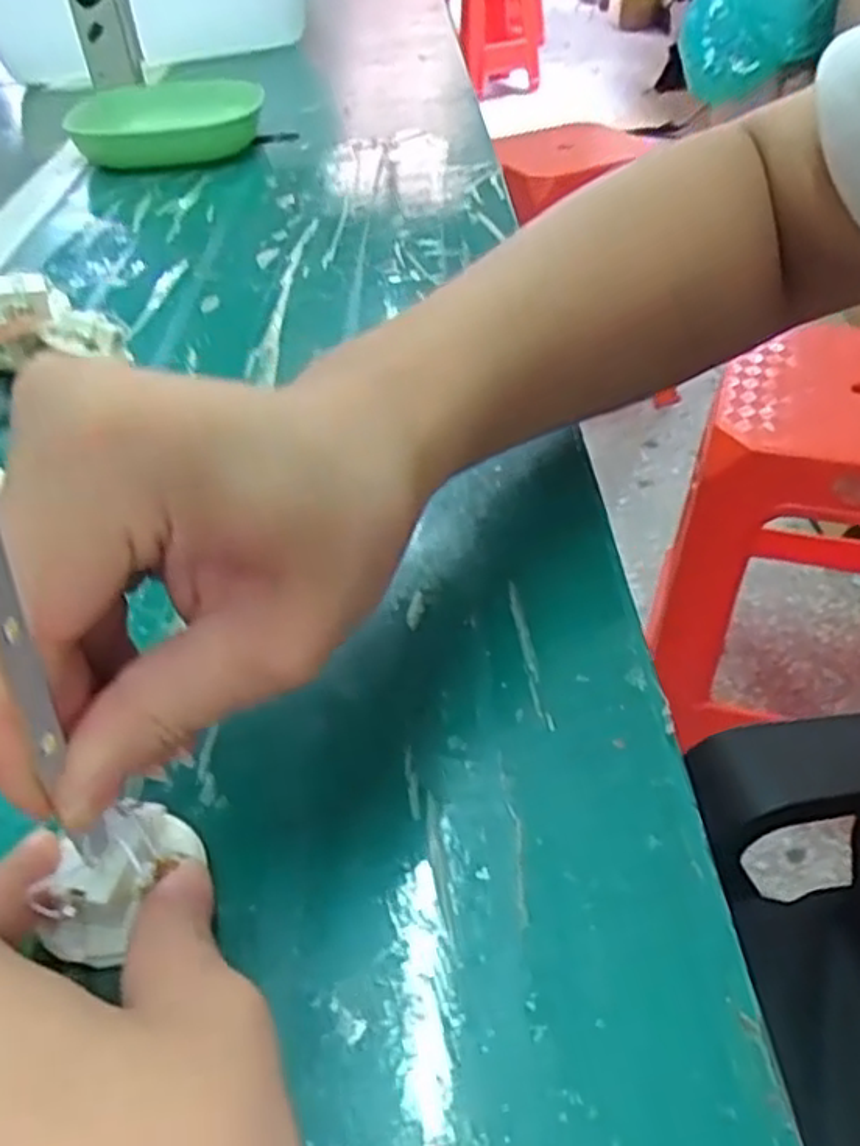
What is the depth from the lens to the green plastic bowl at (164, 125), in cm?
68.6
